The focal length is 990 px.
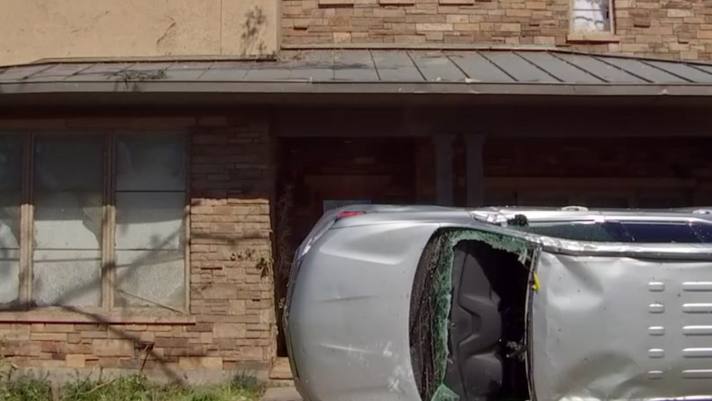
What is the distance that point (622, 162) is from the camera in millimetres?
12053

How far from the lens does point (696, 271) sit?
6.53 m

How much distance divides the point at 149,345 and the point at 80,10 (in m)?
3.91

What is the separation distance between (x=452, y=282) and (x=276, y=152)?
4243mm

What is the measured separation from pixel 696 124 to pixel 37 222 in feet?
21.6

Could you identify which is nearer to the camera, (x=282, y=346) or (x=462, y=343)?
(x=462, y=343)

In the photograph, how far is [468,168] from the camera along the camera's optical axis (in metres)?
9.94

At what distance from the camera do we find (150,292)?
31.3 feet

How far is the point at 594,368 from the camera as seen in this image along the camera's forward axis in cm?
641

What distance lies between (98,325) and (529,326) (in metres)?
4.67

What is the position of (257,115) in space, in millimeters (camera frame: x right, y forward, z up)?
(-959, 9579, 821)

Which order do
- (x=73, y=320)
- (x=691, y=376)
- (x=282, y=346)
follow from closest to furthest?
(x=691, y=376) < (x=73, y=320) < (x=282, y=346)

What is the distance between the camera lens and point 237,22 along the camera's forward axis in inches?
422

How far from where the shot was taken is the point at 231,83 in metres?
8.78

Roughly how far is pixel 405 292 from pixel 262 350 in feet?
10.6

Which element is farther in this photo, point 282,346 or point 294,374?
point 282,346

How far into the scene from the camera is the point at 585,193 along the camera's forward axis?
12.0 metres

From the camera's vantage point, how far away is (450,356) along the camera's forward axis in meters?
6.80

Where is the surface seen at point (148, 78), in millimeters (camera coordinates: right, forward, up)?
(-1873, 8882, 1099)

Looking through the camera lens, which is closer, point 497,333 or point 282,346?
point 497,333

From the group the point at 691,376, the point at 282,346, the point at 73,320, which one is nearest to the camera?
the point at 691,376

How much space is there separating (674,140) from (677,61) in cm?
118

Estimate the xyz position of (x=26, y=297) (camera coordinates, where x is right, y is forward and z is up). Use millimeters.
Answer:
(-3201, 9588, -939)
